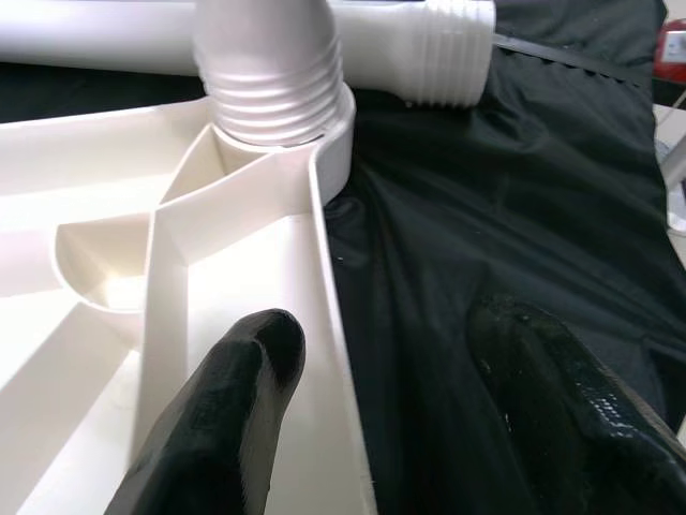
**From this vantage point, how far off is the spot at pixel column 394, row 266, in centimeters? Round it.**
Around 16 centimeters

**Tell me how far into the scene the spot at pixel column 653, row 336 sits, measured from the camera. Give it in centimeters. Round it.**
Around 15 centimeters

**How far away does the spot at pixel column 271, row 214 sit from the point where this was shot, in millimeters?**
Around 162 millimeters

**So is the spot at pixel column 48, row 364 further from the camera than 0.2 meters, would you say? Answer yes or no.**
No

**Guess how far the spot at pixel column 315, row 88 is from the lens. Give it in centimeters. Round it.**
Around 15 centimeters

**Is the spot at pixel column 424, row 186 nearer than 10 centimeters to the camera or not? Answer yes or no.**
No

